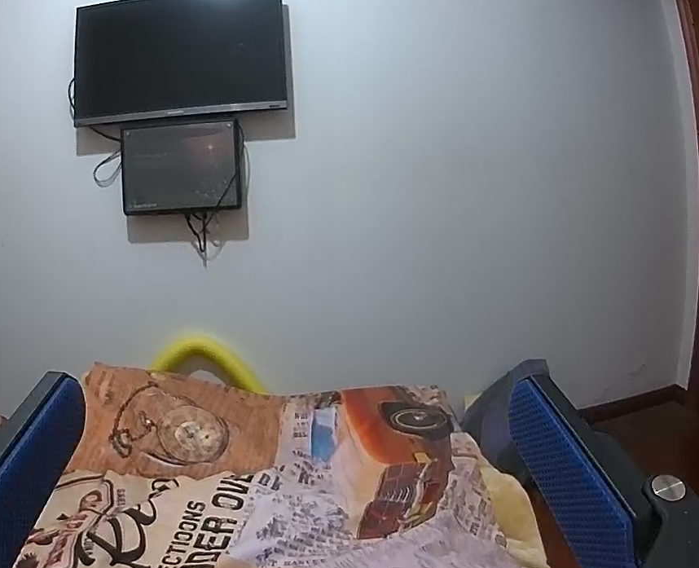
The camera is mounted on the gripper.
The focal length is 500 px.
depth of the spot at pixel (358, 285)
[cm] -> 170.5cm
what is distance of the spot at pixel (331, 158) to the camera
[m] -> 1.629m
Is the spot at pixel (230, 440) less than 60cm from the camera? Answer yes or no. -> no
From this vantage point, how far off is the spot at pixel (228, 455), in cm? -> 81.5cm
